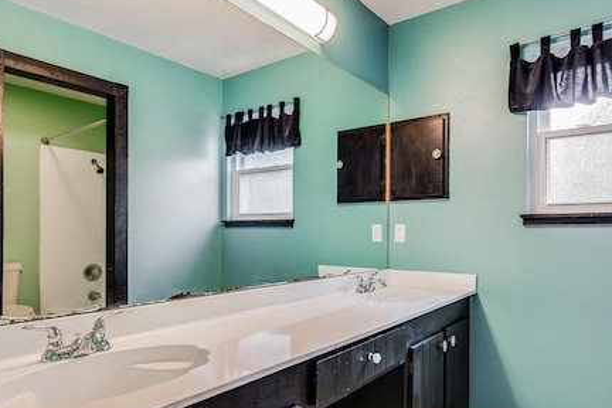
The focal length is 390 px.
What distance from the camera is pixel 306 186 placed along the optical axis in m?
1.89

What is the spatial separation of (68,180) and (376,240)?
5.12 ft

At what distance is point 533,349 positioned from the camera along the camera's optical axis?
1819 millimetres

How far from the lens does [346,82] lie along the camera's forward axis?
2.13 metres

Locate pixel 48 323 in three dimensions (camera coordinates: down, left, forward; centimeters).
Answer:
(31, 65, 108)

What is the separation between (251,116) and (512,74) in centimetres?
132

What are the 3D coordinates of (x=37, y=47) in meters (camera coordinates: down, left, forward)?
(-0.39, 0.66, 1.09)

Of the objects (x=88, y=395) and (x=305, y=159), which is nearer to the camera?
(x=88, y=395)

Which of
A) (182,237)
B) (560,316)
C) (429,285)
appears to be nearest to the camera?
(182,237)

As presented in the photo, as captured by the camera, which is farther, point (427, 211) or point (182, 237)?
point (427, 211)

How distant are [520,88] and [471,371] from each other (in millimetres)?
1515

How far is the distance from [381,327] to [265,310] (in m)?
0.53

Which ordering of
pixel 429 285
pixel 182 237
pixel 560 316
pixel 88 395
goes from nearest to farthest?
pixel 88 395 < pixel 182 237 < pixel 560 316 < pixel 429 285

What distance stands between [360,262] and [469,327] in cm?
70

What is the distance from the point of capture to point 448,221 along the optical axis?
83.3 inches

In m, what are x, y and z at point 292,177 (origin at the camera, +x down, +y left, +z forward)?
(-0.12, 0.05, 1.84)

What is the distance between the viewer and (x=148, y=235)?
1298 mm

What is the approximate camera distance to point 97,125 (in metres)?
1.18

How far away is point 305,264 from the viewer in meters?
1.86

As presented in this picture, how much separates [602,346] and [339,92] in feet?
5.83

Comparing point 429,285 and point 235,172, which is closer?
point 235,172

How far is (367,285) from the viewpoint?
2066 millimetres

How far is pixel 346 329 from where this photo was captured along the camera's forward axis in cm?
130
